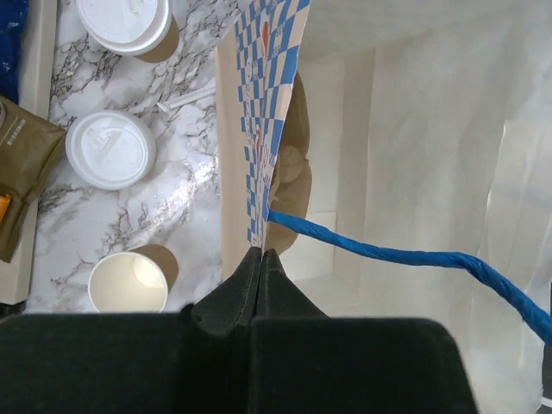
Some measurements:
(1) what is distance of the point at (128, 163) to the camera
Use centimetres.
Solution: about 40.6 centimetres
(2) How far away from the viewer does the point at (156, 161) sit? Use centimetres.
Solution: about 44.1 centimetres
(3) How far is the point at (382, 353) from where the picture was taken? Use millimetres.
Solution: about 31 millimetres
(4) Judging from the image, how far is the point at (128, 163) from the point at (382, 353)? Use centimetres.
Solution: about 42.7 centimetres
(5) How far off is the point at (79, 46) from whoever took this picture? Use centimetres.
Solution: about 42.0 centimetres
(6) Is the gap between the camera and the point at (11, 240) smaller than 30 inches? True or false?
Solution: true
